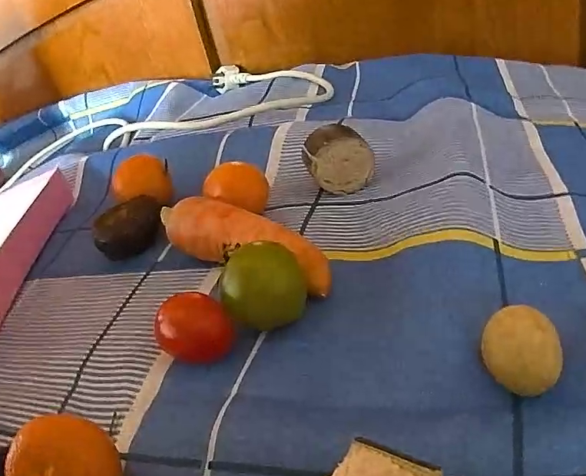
Prompt: camera to the surface at (14, 116) distance pls
a. 0.89 meters
b. 0.59 meters
Response: b

Prompt: The surface at (531, 341) and the surface at (469, 12): distance?
a. 0.80 meters
b. 0.40 meters
c. 1.60 meters
Response: b

Prompt: Quick one: depth of the surface at (469, 12)?
a. 1.30 meters
b. 0.73 meters
c. 0.41 meters
Response: c

